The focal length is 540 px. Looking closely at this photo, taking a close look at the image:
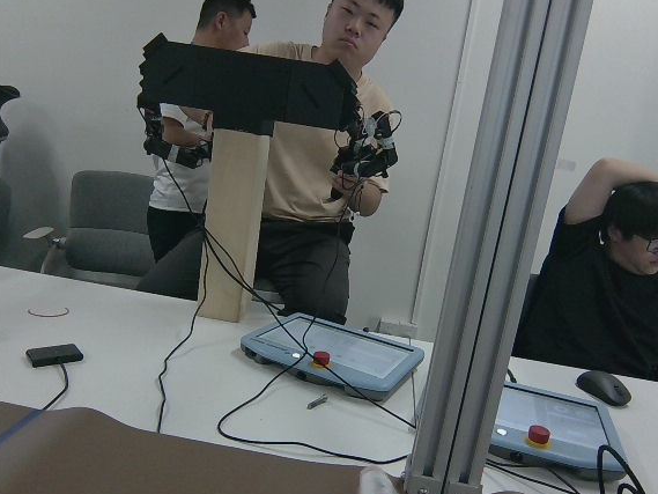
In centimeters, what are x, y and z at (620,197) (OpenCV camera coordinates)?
(83.9, -14.3, 152.5)

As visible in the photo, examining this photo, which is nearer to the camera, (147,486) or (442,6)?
(147,486)

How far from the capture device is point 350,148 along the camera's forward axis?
1.293 metres

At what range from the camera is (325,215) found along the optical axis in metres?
1.573

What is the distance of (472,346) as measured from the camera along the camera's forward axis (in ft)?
1.461

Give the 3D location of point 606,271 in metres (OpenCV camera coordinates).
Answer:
(0.807, 0.071, 1.538)

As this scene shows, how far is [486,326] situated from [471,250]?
65mm

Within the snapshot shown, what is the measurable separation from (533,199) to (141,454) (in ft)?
1.352

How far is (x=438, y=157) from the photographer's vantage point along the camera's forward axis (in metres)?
2.334

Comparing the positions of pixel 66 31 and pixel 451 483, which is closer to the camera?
pixel 451 483

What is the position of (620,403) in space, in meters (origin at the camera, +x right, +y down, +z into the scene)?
(0.550, 0.295, 0.993)

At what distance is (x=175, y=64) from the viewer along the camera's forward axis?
1073 millimetres

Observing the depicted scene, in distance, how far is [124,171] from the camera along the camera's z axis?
8.029 feet

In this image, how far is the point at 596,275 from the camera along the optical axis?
1.541 metres

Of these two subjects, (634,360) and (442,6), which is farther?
(442,6)

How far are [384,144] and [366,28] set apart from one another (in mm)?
410

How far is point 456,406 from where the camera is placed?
1.495 feet

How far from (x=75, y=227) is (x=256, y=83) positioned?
5.203 feet

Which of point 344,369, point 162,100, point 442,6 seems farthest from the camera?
point 442,6

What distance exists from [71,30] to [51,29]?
8.6 cm

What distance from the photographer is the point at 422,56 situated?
2.252 metres

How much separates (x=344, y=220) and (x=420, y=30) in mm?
1059

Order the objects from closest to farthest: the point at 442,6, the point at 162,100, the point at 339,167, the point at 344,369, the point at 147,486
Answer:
the point at 147,486 < the point at 344,369 < the point at 162,100 < the point at 339,167 < the point at 442,6
